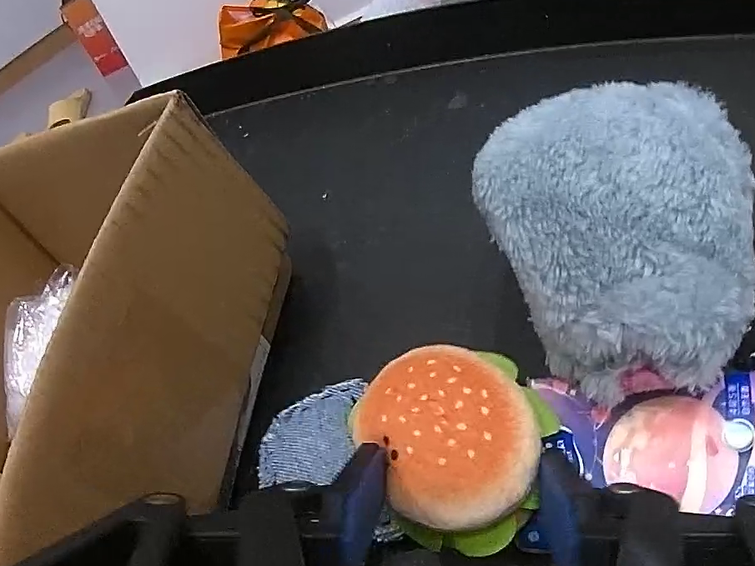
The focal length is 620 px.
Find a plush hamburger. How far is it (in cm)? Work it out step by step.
Location: (445, 443)
Edges: (403, 353), (499, 519)
Span in the image = sqrt((499 - 403)**2 + (519 - 353)**2) = 192 px
Actual span ~ 4.7 cm
Distance = focal length * actual span / span in the image = 620 * 4.7 / 192 = 15.2 cm
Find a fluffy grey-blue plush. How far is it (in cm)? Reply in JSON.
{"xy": [621, 243], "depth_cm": 14.5}
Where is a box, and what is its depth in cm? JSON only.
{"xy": [138, 334], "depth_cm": 16.3}
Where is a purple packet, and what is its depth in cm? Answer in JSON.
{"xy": [687, 443], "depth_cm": 16.0}
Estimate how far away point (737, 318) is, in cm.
14.4
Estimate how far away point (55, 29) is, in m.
1.783
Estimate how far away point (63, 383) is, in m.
0.138
